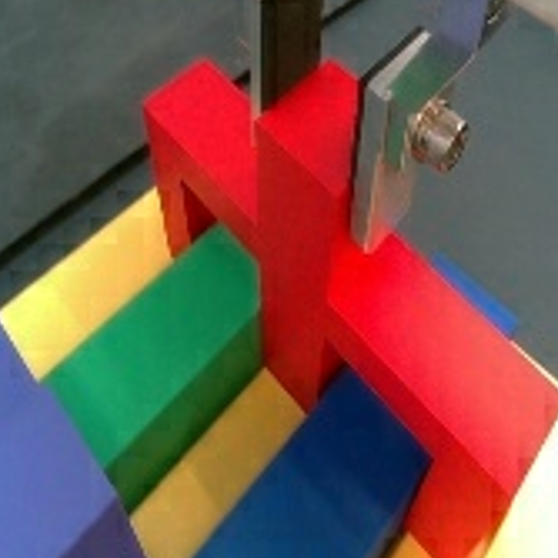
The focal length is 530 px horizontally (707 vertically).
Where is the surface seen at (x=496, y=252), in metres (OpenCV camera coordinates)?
(0.133, -0.012, 0.315)

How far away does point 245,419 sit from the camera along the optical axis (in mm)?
203

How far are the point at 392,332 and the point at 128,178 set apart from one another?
252 mm

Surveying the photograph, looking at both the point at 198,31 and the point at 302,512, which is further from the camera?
the point at 198,31

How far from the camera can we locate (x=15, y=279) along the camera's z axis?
309 millimetres

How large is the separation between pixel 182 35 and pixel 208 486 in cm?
26.2

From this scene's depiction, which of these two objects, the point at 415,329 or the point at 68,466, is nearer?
the point at 68,466

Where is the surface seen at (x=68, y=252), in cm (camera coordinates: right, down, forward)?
(-12.7, -1.2, 32.0)

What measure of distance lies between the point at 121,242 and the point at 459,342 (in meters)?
0.164

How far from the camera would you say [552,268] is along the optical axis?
308 millimetres

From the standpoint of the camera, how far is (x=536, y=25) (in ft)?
1.446

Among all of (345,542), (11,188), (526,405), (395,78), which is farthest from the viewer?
(11,188)

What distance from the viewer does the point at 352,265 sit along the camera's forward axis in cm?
15.4

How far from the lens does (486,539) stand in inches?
5.62

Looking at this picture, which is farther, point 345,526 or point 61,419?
point 345,526

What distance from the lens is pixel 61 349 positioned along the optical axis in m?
0.219

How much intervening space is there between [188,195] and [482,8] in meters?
0.133

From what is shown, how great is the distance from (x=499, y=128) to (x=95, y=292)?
0.291 m

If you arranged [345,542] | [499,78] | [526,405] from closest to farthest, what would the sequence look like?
[526,405] → [345,542] → [499,78]

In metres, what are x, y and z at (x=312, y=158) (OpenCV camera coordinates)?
(0.008, -0.023, 0.131)

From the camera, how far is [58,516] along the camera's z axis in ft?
0.359

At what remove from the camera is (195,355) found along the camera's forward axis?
0.185 meters

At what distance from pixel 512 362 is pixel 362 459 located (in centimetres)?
5.2
